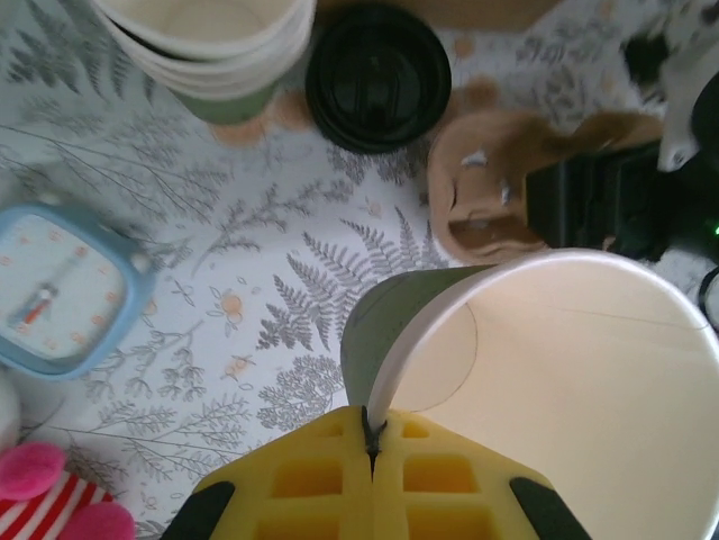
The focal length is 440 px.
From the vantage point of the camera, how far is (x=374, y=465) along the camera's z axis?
6.8 cm

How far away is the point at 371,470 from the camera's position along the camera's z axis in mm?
66

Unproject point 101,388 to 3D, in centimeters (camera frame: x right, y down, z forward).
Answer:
(-17.7, 8.0, 29.3)

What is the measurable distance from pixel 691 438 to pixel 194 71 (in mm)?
198

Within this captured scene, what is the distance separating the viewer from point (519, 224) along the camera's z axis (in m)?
0.335

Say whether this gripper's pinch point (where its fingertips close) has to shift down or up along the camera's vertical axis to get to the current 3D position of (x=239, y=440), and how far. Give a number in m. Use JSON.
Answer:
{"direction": "down", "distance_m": 0.089}

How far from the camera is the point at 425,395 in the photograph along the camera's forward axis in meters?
0.173

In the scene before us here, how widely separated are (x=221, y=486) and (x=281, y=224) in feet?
0.865

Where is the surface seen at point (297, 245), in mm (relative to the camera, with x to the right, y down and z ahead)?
(-48, -18, 319)

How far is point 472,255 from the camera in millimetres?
300

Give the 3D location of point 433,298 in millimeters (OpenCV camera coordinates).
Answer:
(13, 5, 85)

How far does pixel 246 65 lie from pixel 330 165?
14.8 centimetres

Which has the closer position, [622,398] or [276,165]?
[622,398]

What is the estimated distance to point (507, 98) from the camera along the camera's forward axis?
1.153 ft

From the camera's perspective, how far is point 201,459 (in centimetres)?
31.1

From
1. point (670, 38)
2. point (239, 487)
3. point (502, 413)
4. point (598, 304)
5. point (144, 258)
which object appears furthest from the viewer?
point (144, 258)

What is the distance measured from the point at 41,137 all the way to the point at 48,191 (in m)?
0.034

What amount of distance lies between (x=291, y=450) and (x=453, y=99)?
32.4 centimetres

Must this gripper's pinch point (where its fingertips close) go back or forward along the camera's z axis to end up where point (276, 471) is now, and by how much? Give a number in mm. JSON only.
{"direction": "back", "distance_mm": 26}

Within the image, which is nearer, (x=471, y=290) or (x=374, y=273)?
(x=471, y=290)

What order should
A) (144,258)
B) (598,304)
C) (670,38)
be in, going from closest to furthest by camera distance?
(598,304)
(670,38)
(144,258)

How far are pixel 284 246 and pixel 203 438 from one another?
14.8cm

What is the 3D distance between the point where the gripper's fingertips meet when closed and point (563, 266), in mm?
55

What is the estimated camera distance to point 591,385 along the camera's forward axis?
0.131m

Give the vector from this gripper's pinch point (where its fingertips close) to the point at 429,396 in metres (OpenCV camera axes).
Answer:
(0.024, 0.015, 0.079)

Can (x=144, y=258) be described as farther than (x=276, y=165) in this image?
No

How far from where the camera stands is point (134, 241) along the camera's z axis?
0.962 feet
